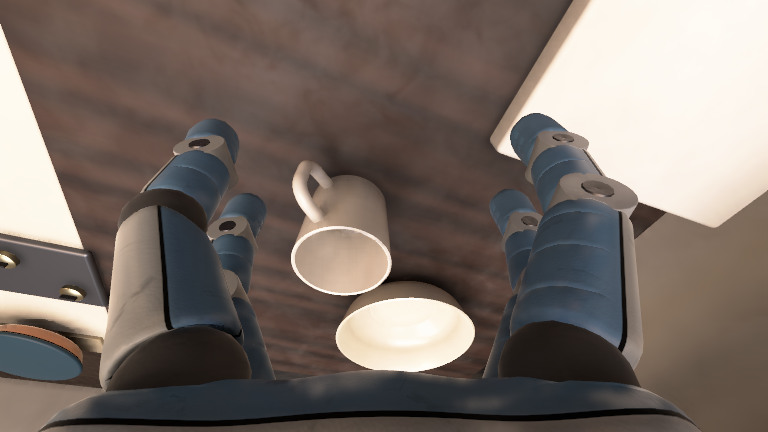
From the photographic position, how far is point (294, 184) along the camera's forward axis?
0.728 feet

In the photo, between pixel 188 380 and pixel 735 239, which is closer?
pixel 188 380

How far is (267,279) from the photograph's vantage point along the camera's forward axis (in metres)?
0.39

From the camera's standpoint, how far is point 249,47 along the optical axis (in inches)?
8.82

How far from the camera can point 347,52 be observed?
227 millimetres

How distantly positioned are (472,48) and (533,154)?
16.2cm

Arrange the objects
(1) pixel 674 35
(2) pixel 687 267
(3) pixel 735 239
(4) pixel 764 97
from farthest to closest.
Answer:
(2) pixel 687 267
(3) pixel 735 239
(4) pixel 764 97
(1) pixel 674 35

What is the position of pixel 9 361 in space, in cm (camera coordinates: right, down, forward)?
(-55.2, 21.4, 43.4)

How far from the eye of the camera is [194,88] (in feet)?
0.79

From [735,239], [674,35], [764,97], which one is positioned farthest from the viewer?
[735,239]

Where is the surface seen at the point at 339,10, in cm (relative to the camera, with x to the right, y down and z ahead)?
(-3.2, -14.7, 21.1)

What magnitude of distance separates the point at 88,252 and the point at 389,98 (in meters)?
0.39

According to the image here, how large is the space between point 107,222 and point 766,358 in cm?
73.7

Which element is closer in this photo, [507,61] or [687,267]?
[507,61]

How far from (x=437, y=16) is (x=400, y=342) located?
417 millimetres

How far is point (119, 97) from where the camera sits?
0.24 meters

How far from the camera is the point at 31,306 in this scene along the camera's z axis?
41.5cm

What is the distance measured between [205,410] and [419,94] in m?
0.25

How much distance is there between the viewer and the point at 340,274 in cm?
28.8

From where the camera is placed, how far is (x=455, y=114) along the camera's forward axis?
0.26 m

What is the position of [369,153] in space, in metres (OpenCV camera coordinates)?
(-0.014, -0.059, 0.280)

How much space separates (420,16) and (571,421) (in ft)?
0.81

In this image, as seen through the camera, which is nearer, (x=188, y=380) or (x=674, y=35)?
(x=188, y=380)
